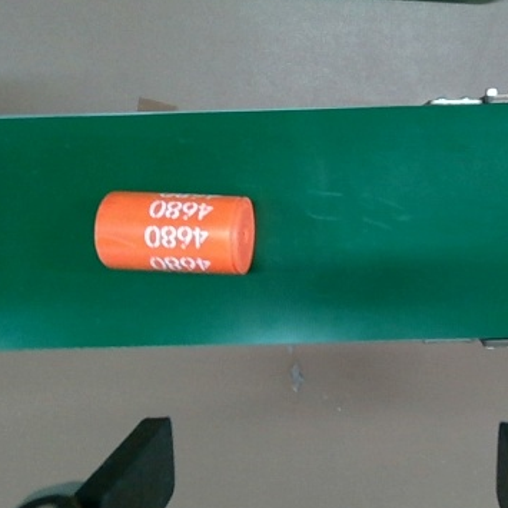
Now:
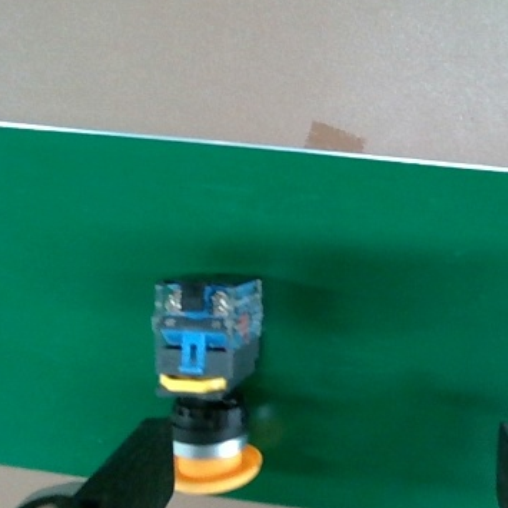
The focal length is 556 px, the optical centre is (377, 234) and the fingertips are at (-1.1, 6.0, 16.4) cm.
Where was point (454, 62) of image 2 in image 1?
[229, 45]
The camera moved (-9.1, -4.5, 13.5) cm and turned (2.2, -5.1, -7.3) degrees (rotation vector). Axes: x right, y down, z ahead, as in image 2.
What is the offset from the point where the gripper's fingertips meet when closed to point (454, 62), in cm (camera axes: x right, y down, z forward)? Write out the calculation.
Same point in image 1: (229, 45)
Lens distortion: small
Without the rotation = (229, 45) rotated by (-2.2, 5.1, 7.3) degrees = (305, 58)
Shift in x = 305 − 454 = -149 px
Pixels from centre = 305 − 377 = -72 px
Depth = (focal length × move right − pixels from centre × move ahead) / shift = (556 × (-9.1) − (-72) × 13.5) / (-149) = (-5059.6 − (-972)) / (-149) = -4087.6 / (-149) = 27.4 cm
Right of the camera = (x − centre x) × depth / focal length = (454 − 377) × 27.4 / 556 = 3.8 cm
Down from the camera = (y − centre y) × depth / focal length = (62 − 234) × 27.4 / 556 = -8.5 cm
From the fingertips = (right, down, depth) − fingertips = (3.8, -8.5, 27.4) − (-1.1, 6.0, 16.4) = (4.9, -14.5, 11.0) cm
If I closed now, would that point be between the fingertips? no
